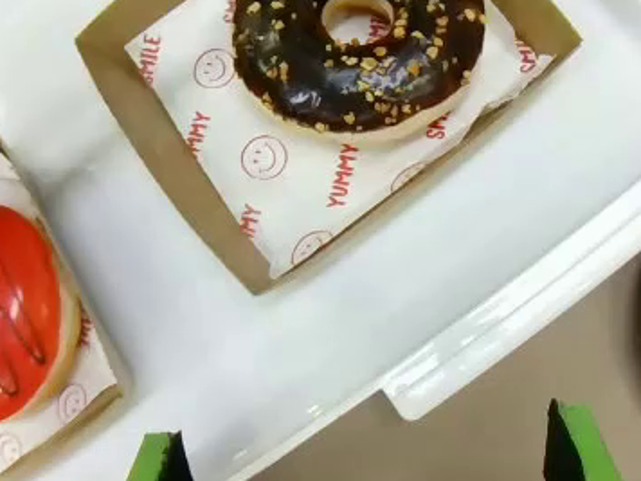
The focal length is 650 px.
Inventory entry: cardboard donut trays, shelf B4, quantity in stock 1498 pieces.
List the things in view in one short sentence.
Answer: There are two glazed donuts in paper-lined cardboard trays on a white surface, with green and black gripper fingertips at the bottom edge.
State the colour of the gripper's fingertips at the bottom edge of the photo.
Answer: The gripper's fingertips are green and black.
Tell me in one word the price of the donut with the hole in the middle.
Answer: Unknown
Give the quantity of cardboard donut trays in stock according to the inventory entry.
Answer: The inventory entry lists 1498 pieces in stock.
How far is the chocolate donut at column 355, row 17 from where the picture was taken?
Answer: 23.6 cm, roughly.
